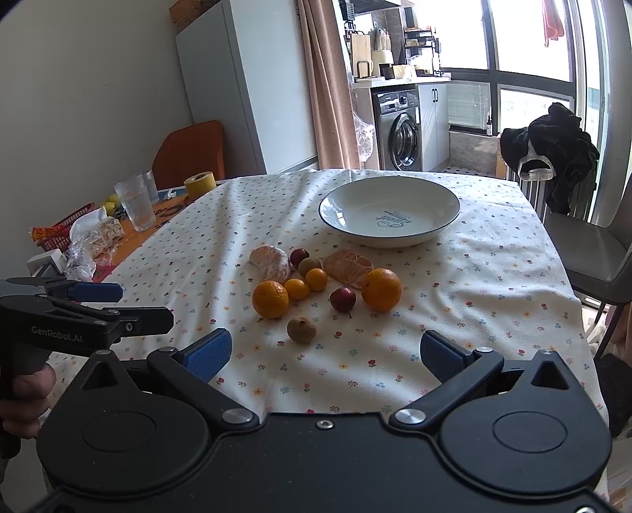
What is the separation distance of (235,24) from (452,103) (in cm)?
235.4

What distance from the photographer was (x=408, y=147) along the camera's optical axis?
1.989 m

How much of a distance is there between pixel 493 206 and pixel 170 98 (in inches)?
60.77

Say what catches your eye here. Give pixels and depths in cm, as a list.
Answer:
- small fruit (343,299): 29.8 cm
- bowl (446,197): 42.0 cm
- cloth (494,276): 30.8 cm

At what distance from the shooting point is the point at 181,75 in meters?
1.205

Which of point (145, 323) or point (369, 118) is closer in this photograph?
point (145, 323)

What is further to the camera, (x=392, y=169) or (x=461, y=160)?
(x=461, y=160)

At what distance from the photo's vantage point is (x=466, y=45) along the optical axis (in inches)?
77.74

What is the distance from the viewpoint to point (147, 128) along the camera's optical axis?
3.907 feet

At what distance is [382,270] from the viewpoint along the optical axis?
0.953 ft

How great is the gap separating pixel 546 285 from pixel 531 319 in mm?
64

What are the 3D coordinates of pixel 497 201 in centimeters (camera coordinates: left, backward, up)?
(-30.7, -45.1, 10.5)

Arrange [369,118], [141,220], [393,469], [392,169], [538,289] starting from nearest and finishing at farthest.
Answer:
[393,469] < [538,289] < [141,220] < [369,118] < [392,169]

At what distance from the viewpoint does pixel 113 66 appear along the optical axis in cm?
91.2

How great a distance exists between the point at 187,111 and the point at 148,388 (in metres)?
1.651

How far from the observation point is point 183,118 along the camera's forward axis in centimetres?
132.0

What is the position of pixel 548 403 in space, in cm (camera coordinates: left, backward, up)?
(-5.4, -4.9, -3.4)

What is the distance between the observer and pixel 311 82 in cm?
120.9
